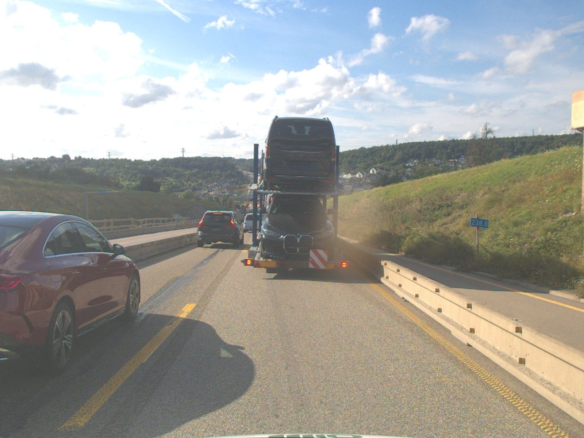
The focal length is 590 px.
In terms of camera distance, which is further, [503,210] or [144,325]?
[503,210]

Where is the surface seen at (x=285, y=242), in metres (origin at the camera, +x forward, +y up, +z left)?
(13.86, -0.52, 0.15)

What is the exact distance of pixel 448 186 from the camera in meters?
56.1

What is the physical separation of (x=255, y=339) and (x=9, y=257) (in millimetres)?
3235

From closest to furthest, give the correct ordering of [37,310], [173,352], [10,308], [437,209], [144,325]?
[10,308] < [37,310] < [173,352] < [144,325] < [437,209]

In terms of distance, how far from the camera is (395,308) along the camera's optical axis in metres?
9.70

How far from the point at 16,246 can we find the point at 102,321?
80.6 inches

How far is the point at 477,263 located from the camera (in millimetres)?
16463

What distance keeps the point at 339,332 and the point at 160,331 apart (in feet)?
7.60

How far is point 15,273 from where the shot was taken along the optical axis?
15.4 feet

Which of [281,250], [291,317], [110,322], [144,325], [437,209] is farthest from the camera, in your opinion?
[437,209]

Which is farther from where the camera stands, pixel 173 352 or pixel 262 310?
pixel 262 310

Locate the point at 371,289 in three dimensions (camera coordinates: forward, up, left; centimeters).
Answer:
(1207, -138, -163)

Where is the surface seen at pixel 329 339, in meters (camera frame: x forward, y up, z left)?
(7.30, -1.41, -0.47)

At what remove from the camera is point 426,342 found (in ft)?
23.2

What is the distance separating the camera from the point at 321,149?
14366 mm

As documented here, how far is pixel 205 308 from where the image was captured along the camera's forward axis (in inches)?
376

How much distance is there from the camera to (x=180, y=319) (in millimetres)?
8490

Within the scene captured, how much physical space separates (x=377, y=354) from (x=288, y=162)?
27.6 feet

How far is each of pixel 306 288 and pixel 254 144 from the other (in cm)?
625

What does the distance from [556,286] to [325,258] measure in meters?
4.94

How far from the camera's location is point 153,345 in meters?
6.77

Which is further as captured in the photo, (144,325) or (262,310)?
(262,310)
